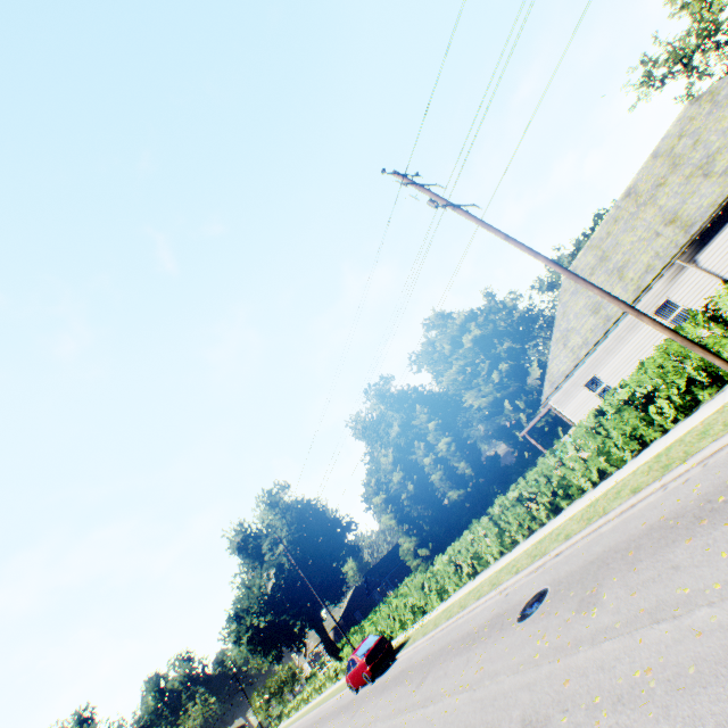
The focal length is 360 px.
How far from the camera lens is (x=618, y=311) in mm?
18359

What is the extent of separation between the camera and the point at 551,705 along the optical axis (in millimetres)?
5277

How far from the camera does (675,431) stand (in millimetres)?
10039

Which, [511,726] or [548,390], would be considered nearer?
[511,726]

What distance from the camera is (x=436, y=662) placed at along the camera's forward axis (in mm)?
12141

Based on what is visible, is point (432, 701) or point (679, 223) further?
point (679, 223)

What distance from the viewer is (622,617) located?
5.53 meters

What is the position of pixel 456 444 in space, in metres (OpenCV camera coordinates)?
(12.66, 10.95, 49.72)

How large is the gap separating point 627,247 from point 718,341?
40.6 ft

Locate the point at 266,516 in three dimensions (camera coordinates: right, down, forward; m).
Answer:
(-12.98, 20.42, 48.59)

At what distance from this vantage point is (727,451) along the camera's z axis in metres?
6.96

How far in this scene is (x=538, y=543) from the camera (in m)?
12.8

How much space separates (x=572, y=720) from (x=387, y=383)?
62668 mm

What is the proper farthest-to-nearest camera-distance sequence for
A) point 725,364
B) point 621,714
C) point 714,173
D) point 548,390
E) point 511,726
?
point 548,390, point 714,173, point 725,364, point 511,726, point 621,714

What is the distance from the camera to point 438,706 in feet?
29.1

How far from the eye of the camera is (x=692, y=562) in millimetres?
5180

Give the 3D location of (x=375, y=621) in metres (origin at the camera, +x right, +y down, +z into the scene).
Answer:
(0.87, 18.70, 26.42)

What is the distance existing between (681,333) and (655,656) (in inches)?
333

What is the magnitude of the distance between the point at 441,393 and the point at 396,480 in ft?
115

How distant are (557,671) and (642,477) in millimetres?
5712

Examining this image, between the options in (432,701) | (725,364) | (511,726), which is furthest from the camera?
(432,701)

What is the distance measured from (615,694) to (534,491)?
10439 millimetres

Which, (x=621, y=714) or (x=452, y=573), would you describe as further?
(x=452, y=573)
